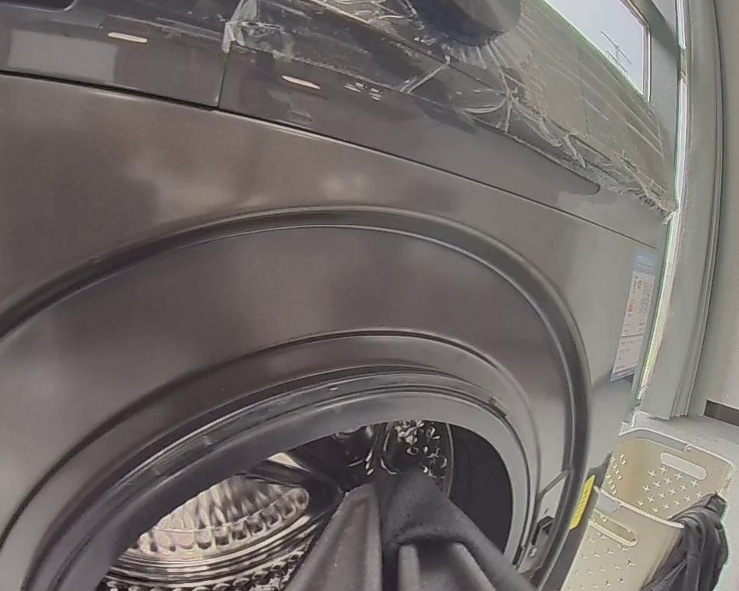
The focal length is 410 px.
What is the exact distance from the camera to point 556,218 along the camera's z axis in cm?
20.8

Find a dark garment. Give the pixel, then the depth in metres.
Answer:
[686,574], 0.413 metres

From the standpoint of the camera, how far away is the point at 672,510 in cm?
72.3

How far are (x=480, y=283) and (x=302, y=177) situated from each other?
0.104 m

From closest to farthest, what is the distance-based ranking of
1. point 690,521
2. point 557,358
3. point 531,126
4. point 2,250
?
point 2,250 < point 531,126 < point 557,358 < point 690,521

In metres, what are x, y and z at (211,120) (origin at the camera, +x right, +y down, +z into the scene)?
(-0.046, -0.051, 0.108)

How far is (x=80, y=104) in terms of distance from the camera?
88 mm

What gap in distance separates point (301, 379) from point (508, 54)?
0.169 metres

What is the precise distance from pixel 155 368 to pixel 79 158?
69 mm

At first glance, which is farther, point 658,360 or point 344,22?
point 658,360

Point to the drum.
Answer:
[226,583]

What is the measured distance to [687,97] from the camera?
1.508 m

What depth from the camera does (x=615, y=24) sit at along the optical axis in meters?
1.292

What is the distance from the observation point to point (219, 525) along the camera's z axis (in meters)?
0.440

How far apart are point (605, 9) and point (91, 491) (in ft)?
6.281

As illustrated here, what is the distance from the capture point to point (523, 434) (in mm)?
247

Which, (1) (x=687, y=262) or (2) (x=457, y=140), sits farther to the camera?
(1) (x=687, y=262)

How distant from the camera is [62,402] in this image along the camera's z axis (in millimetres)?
109

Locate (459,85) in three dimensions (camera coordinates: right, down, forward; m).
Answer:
(0.036, -0.083, 0.147)
